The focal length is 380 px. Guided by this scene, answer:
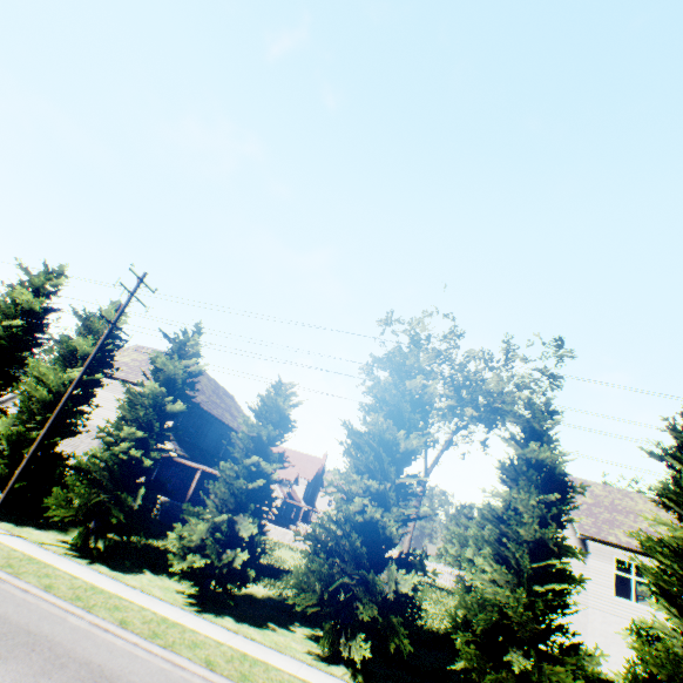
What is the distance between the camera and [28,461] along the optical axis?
578 inches

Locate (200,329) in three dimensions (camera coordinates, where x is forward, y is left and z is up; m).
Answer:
(19.05, 7.15, 0.55)

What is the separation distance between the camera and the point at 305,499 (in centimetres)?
5930

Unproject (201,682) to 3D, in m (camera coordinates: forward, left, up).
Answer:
(8.46, 3.23, -7.88)

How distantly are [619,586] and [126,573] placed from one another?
33.2 meters

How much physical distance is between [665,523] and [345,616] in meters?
11.6

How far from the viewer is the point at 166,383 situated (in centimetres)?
1792

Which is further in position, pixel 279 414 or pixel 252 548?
pixel 279 414

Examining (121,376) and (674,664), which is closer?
(674,664)

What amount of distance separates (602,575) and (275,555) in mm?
18551

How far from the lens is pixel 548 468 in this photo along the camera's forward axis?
13.6m

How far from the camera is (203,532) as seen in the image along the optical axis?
44.7 ft

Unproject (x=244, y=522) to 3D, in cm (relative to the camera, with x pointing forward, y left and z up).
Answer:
(1399, 364, -688)

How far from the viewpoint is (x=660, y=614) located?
1892 cm

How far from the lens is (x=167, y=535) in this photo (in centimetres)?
2004

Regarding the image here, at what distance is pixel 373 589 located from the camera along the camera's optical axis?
39.3 feet

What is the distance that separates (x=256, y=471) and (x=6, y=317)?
1828cm

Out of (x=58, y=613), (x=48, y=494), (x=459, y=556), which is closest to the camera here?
(x=58, y=613)

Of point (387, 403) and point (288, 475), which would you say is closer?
point (387, 403)

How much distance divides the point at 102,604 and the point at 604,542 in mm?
23719

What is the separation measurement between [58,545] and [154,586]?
15.1 feet

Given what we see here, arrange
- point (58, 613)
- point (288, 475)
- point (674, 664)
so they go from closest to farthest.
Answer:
point (58, 613) → point (674, 664) → point (288, 475)

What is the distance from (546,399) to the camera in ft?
49.2
